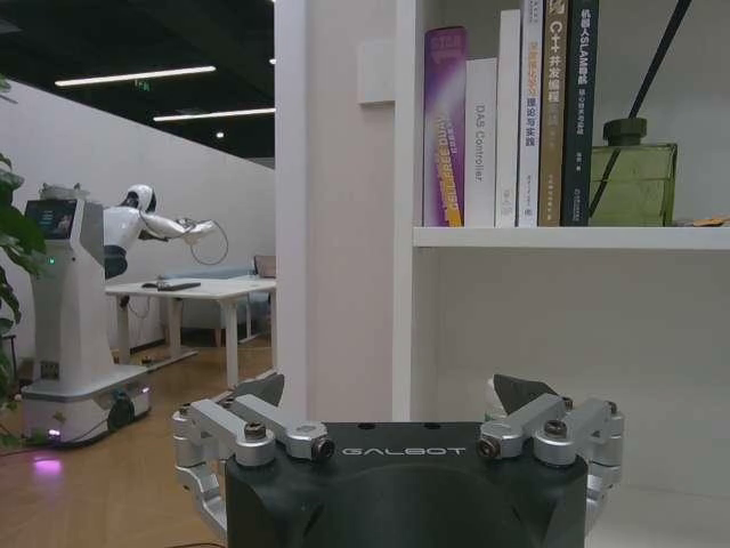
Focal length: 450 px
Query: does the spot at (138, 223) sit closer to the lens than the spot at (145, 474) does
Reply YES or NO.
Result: NO
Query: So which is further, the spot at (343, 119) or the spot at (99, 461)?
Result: the spot at (99, 461)
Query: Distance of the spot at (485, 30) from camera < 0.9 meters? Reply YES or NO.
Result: YES
